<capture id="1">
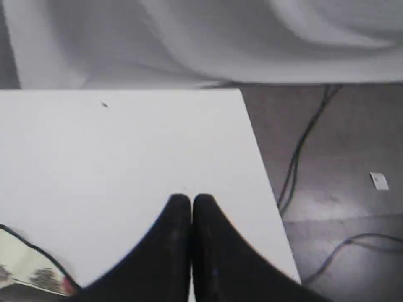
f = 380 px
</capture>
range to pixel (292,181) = 134 cm
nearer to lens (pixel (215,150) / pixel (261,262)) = pixel (261,262)
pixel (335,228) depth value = 127 cm
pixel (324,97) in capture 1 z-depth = 160 cm
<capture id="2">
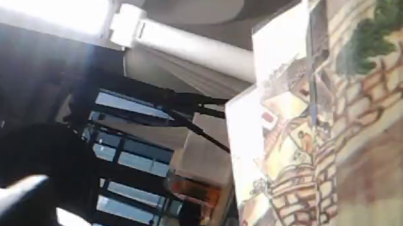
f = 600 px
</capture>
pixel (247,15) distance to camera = 240 cm
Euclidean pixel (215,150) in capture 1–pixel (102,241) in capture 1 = 17 cm
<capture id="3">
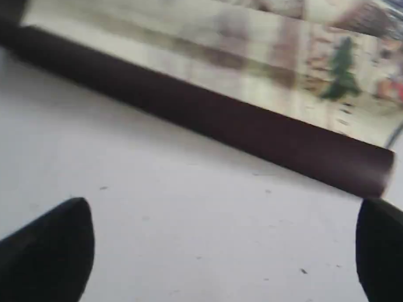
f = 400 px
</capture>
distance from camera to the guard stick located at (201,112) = 18 cm
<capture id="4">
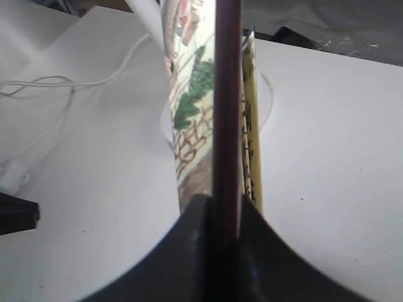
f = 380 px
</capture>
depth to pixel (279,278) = 7 cm
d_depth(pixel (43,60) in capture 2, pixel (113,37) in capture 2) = 461 cm
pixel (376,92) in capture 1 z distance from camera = 167 cm
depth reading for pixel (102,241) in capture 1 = 39 cm
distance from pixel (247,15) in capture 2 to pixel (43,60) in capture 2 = 303 cm
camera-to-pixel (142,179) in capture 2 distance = 461 cm
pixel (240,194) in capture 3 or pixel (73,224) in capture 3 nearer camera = pixel (73,224) in capture 3
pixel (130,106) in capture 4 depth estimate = 63 cm
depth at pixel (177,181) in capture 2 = 284 cm
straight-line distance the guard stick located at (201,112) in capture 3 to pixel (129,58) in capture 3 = 4 cm
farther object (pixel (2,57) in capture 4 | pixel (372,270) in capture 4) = pixel (2,57) in capture 4
